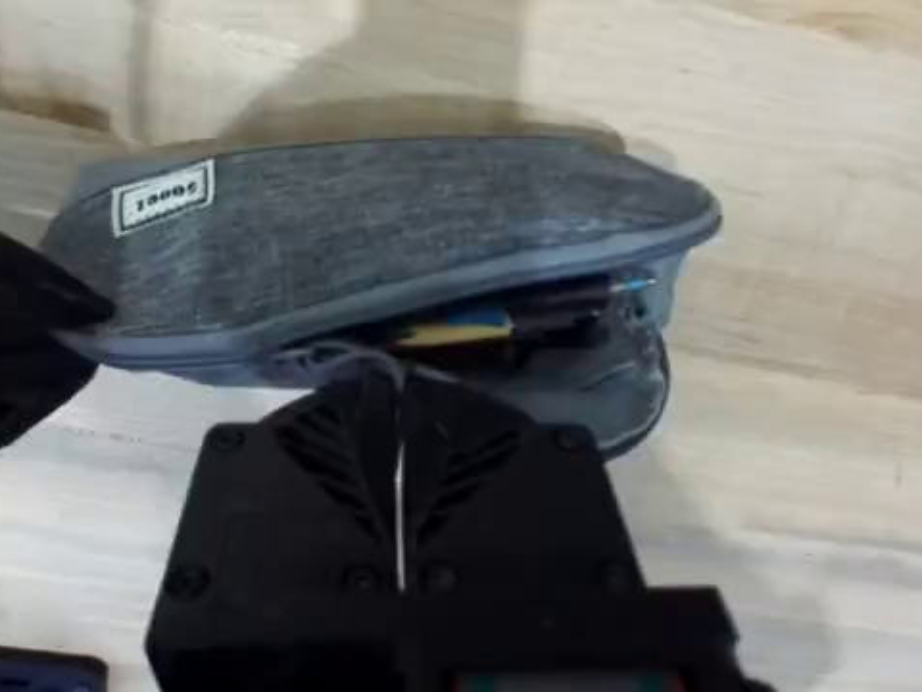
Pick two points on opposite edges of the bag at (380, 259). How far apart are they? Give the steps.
Physical span ≈ 22.6 cm
Opposite edges: (65, 204), (669, 311)
Apparent span = √((669 - 65)² + (311 - 204)²) = 613 px
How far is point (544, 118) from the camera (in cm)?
27.0
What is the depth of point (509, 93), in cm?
26.5
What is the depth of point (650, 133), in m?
0.274
